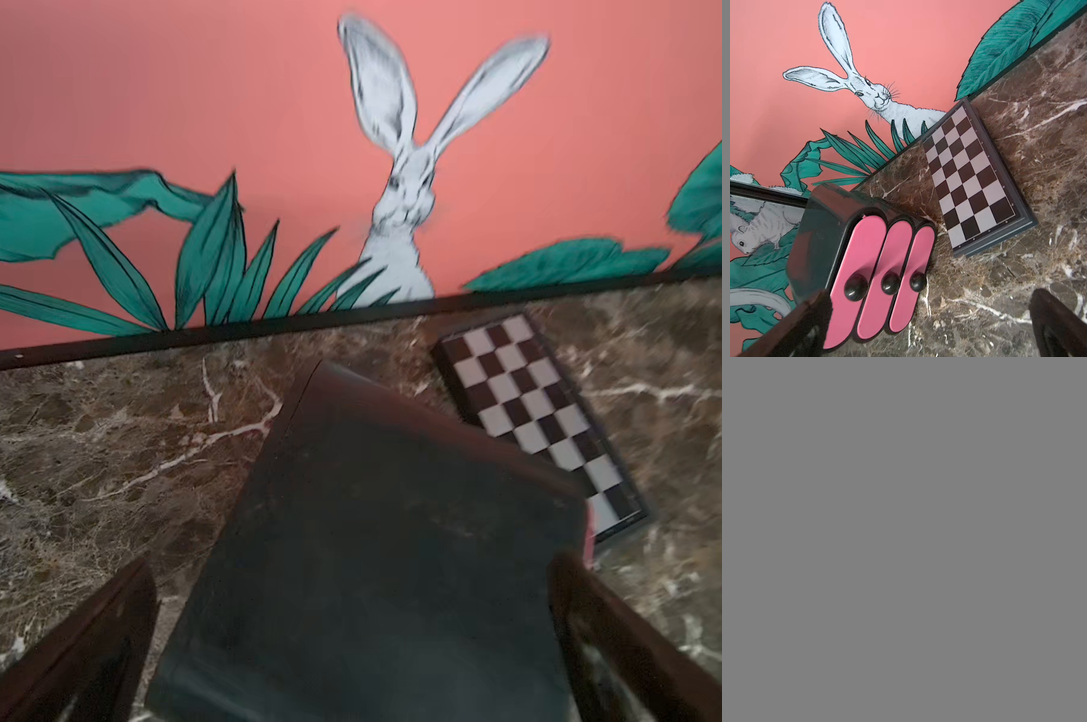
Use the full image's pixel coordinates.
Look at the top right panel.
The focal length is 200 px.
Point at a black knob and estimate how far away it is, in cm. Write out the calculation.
Location: (856, 287)
Opposite edges: (847, 281), (865, 295)
Size in pixels = √((865 - 847)² + (295 - 281)²) = 23 px
Actual size ≈ 3.1 cm
Distance = focal length × actual size / size in pixels = 200 × 3.1 / 23 = 27.0 cm
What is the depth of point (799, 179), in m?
0.66
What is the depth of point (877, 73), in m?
0.39
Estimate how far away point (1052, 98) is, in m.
0.31
